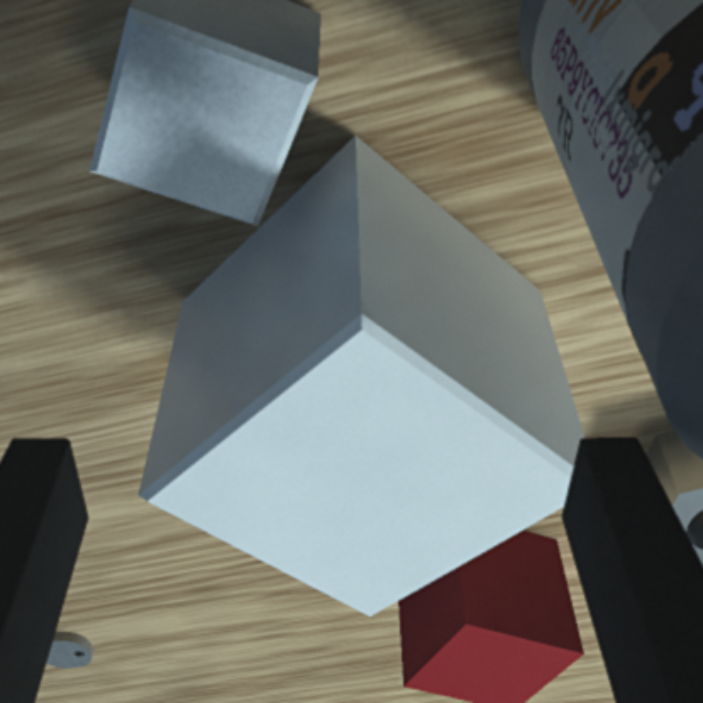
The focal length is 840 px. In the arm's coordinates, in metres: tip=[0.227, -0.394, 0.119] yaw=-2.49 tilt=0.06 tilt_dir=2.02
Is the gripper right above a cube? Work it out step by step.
Cube: pixel (492, 625)
Going straight down, the gripper lands at: (327, 358)
Offset right in the picture: about 0.044 m
Offset up in the picture: about -0.120 m
Picture right, in the arm's axes = (cos(yaw), sin(yaw)) = (cos(-2.49), sin(-2.49)) = (-0.795, -0.606)
Picture up, in the arm's axes = (-sin(yaw), cos(yaw)) = (0.606, -0.795)
Move = offset right * picture right + offset up * picture up = 0.044 * (-0.795, -0.606) + (-0.120) * (0.606, -0.795) = (-0.108, 0.069) m
New position = tip + move = (0.227, -0.394) + (-0.108, 0.069) = (0.119, -0.325) m
Length of the move = sqrt((-0.108)^2 + 0.069^2) = 0.128 m
Lined up (within 0.02 m)? 0.128 >= 0.02, so no
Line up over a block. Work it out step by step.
Block: pixel (363, 393)
Going straight down, the gripper lands at: (327, 358)
Offset right in the picture: about 0.006 m
Offset up in the picture: about -0.007 m
Picture right, in the arm's axes = (cos(yaw), sin(yaw)) = (cos(-2.49), sin(-2.49)) = (-0.795, -0.606)
Picture up, in the arm's axes = (-sin(yaw), cos(yaw)) = (0.606, -0.795)
Move = offset right * picture right + offset up * picture up = 0.006 * (-0.795, -0.606) + (-0.007) * (0.606, -0.795) = (-0.009, 0.002) m
New position = tip + move = (0.227, -0.394) + (-0.009, 0.002) = (0.218, -0.392) m
Length of the move = sqrt((-0.009)^2 + 0.002^2) = 0.009 m
Already lined up (within 0.02 m)? 0.009 < 0.02, so yes
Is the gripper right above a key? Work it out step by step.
Key: pixel (70, 651)
Going straight down, the gripper lands at: (327, 358)
Offset right in the picture: about -0.093 m
Offset up in the picture: about -0.196 m
Picture right, in the arm's axes = (cos(yaw), sin(yaw)) = (cos(-2.49), sin(-2.49)) = (-0.795, -0.606)
Picture up, in the arm's axes = (-sin(yaw), cos(yaw)) = (0.606, -0.795)
Move = offset right * picture right + offset up * picture up = -0.093 * (-0.795, -0.606) + (-0.196) * (0.606, -0.795) = (-0.045, 0.212) m
New position = tip + move = (0.227, -0.394) + (-0.045, 0.212) = (0.182, -0.182) m
Length of the move = sqrt((-0.045)^2 + 0.212^2) = 0.217 m
Lined up (within 0.02 m)? 0.217 >= 0.02, so no
